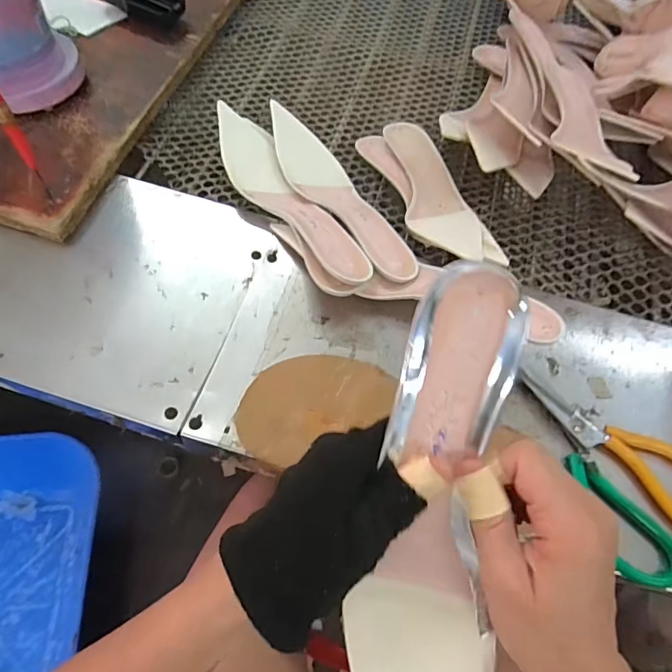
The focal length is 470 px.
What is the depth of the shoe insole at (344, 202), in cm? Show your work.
Edges: (269, 103), (418, 272)
Physical size ≈ 24.1 cm
Apparent size = √((418 − 269)² + (272 − 103)²) = 225 px
Distance from the camera = focal length × physical size ÷ apparent size = 470 × 24.1 ÷ 225 = 50.3 cm
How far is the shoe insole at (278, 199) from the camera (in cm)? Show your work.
Edges: (217, 103), (361, 284)
Physical size ≈ 23.3 cm
Apparent size = √((361 − 217)² + (284 − 103)²) = 231 px
Distance from the camera = focal length × physical size ÷ apparent size = 470 × 23.3 ÷ 231 = 47.4 cm
